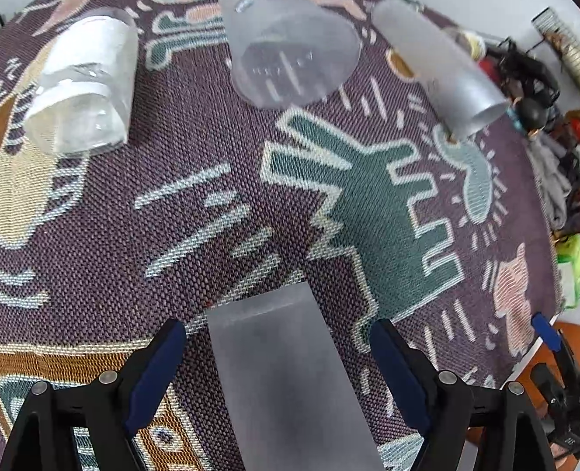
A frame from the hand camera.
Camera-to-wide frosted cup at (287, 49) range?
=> 0.137 m
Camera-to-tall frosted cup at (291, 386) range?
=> 0.144 m
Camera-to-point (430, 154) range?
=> 0.230 m
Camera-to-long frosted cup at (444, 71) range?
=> 0.204 m
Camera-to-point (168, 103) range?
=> 0.162 m
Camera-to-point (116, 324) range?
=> 0.126 m
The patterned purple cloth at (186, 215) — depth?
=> 0.152 m
